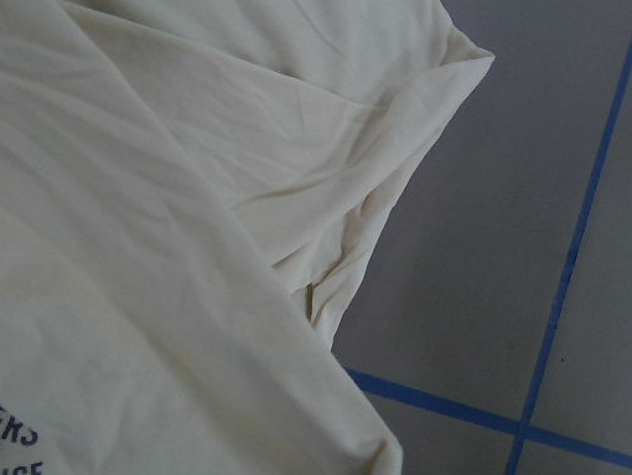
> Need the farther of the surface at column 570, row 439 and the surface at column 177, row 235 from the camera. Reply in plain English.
the surface at column 570, row 439
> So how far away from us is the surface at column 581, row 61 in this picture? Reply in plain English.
Its depth is about 42.6 centimeters.
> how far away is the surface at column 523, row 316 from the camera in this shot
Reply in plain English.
Depth: 40.6 centimeters.
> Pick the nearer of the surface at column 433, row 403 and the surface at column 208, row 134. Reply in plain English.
It looks like the surface at column 208, row 134 is nearer.
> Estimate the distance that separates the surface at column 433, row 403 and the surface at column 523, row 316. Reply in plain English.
Approximately 9.6 centimeters.
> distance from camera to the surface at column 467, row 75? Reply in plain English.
I'd say 33.0 centimeters.
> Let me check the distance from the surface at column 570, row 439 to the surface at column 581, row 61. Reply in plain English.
28.8 centimeters or so.
